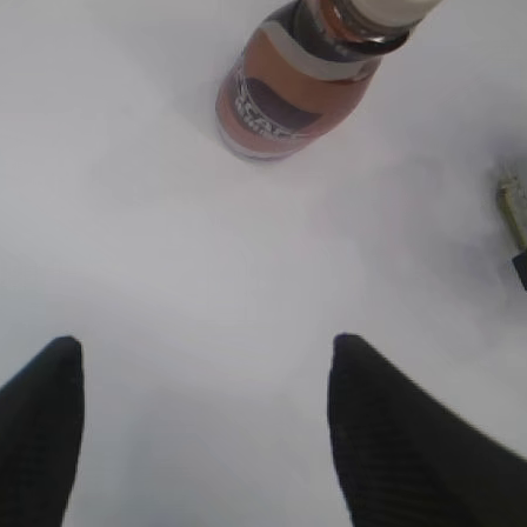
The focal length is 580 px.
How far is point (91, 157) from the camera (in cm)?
30.6
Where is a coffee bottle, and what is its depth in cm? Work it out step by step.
Location: (291, 93)
Opposite edges: (285, 6), (372, 78)
Span in pixels = √((372 − 285)² + (78 − 6)²) = 113 px
Actual span ≈ 4.4 cm
Distance = focal length × actual span / span in pixels = 580 × 4.4 / 113 = 22.6 cm
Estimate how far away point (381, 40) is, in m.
0.195
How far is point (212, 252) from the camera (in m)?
0.312
